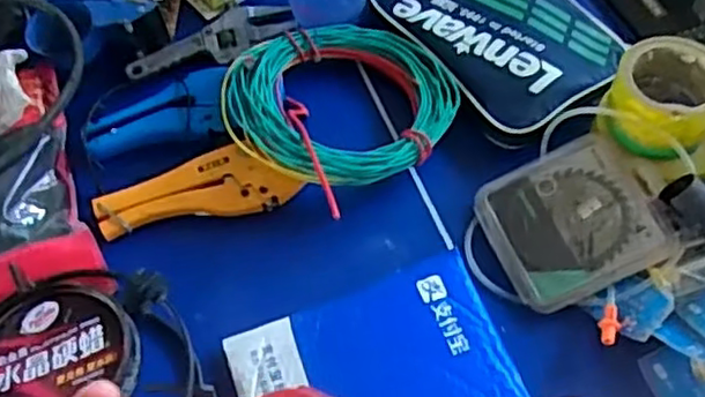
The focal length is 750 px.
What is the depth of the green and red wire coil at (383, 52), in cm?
76.5
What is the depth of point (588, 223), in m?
0.702
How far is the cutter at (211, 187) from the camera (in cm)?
75.3
